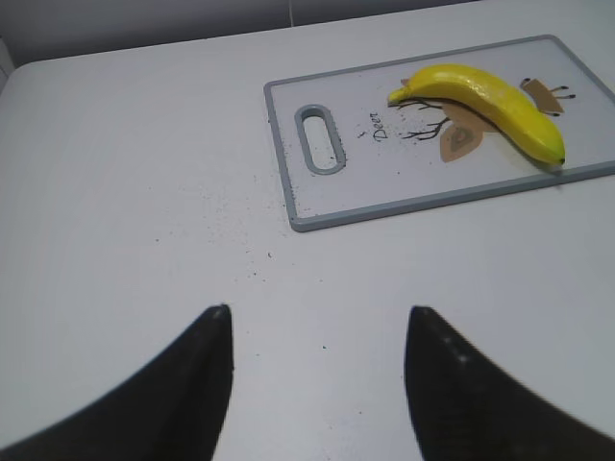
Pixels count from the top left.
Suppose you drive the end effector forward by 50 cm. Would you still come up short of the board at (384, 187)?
no
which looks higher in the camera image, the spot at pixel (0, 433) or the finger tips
the finger tips
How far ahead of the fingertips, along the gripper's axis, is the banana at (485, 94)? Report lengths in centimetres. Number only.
39.3
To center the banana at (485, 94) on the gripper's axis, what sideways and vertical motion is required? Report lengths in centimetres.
17.3 to the right, then 1.9 up
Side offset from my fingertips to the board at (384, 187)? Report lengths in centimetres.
6.7 to the right
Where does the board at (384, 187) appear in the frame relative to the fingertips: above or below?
above
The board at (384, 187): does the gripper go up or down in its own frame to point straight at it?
down
